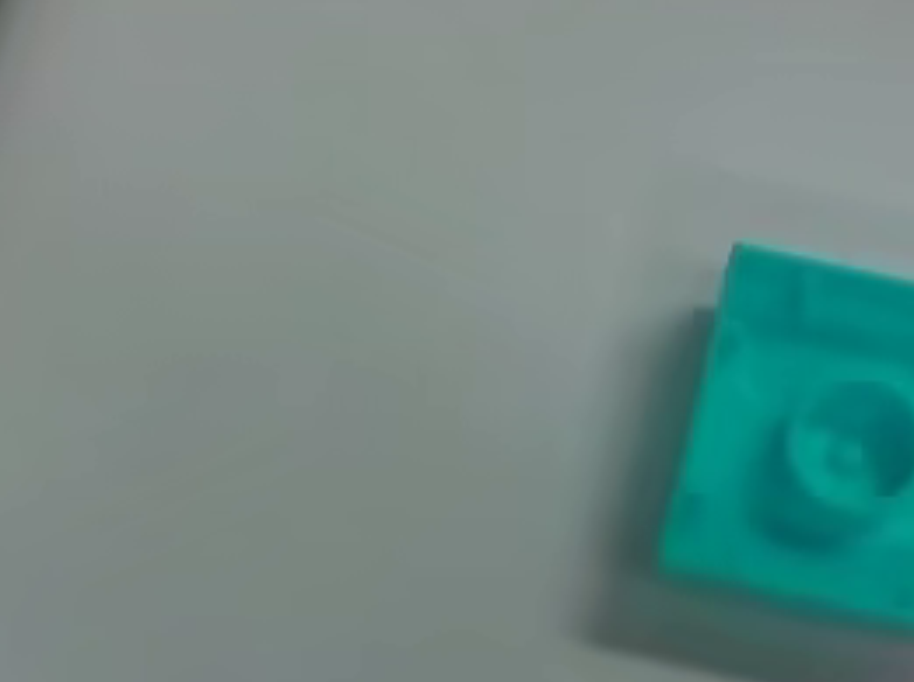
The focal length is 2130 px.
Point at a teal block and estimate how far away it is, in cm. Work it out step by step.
Pixel: (873, 403)
Edges: (825, 611), (898, 279)
Apparent size = sqrt((898 - 825)^2 + (611 - 279)^2) = 340 px
Real size ≈ 3.2 cm
Distance from the camera = focal length * real size / apparent size = 2130 * 3.2 / 340 = 20.0 cm
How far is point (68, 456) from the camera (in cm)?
21.5
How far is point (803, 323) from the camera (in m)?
0.204
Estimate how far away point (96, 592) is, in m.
0.213
